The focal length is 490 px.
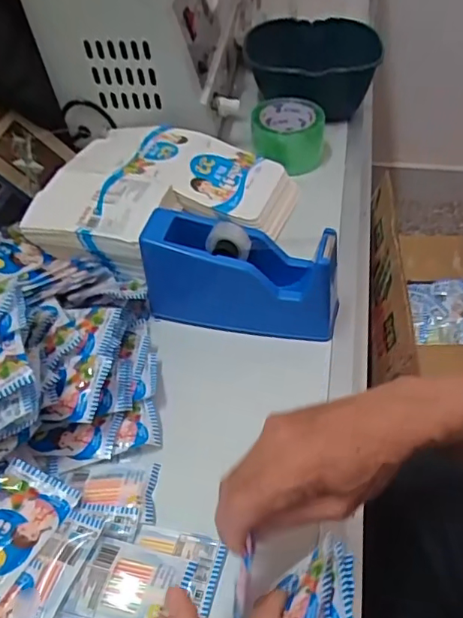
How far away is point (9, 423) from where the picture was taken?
15.83 inches

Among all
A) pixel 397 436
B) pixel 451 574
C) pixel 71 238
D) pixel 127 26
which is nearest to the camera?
pixel 397 436

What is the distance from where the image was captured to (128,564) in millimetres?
360

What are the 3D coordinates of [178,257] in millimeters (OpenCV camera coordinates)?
(-48, -38, 537)

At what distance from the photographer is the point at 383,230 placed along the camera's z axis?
74.6 cm

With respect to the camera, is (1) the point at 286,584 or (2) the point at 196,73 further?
(2) the point at 196,73

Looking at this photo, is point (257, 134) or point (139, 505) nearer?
point (139, 505)

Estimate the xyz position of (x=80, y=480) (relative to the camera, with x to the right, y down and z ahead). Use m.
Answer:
(-0.134, 0.157, 0.432)

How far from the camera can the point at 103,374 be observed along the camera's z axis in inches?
18.38

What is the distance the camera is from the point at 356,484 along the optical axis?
0.271m

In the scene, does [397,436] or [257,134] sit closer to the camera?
[397,436]

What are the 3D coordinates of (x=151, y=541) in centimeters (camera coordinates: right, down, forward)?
(-6.7, 19.2, 37.8)

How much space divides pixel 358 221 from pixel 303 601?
653 millimetres

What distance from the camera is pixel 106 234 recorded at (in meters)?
0.625

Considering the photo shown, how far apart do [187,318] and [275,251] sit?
12.1 cm

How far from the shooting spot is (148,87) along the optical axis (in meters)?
0.812

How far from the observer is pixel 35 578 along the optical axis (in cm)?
35.6

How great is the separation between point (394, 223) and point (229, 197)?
22.4 centimetres

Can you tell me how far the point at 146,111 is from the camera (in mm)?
832

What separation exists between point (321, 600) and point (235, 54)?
1001 mm

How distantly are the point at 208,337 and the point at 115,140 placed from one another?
356mm

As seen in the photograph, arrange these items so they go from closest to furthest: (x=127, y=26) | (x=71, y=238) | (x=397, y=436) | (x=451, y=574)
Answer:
(x=397, y=436)
(x=451, y=574)
(x=71, y=238)
(x=127, y=26)

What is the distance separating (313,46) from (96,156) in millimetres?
460
